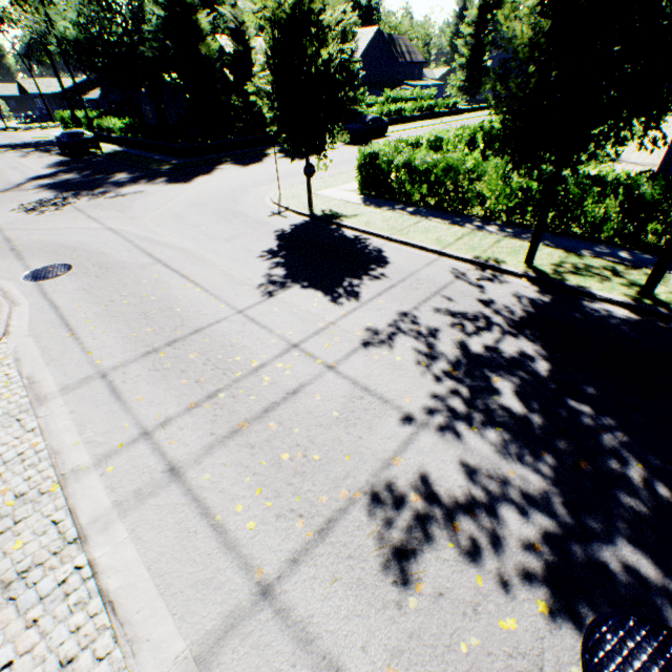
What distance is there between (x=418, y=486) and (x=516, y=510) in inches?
41.6

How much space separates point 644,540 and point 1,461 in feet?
24.9

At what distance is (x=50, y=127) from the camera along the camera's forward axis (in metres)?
53.2

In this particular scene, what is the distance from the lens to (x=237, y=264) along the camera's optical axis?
9211 millimetres

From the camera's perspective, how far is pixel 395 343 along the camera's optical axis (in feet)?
20.3

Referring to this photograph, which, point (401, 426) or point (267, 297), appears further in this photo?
point (267, 297)

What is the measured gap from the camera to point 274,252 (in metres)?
9.80

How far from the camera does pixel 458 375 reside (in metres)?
5.46

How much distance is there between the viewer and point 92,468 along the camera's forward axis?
428 cm

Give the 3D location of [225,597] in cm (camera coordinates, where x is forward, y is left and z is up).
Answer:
(315, 104, -246)

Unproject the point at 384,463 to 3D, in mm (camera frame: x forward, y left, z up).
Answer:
(4227, -614, -1605)

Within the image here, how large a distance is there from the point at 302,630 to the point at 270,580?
1.68 feet

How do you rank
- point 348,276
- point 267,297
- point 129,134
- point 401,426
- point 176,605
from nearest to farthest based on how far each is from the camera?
point 176,605 < point 401,426 < point 267,297 < point 348,276 < point 129,134

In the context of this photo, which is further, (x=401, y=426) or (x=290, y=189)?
(x=290, y=189)

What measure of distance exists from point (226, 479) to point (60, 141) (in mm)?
36282

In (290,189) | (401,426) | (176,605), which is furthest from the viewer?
(290,189)

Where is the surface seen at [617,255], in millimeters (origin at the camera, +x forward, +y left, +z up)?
(8672, -7276, 2073)

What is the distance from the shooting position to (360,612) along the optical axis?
9.95 ft

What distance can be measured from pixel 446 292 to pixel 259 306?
4.21 metres

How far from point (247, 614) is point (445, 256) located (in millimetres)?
8646

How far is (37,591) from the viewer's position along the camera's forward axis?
3217mm

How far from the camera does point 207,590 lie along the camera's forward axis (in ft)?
10.5

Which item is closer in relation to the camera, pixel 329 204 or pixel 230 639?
pixel 230 639
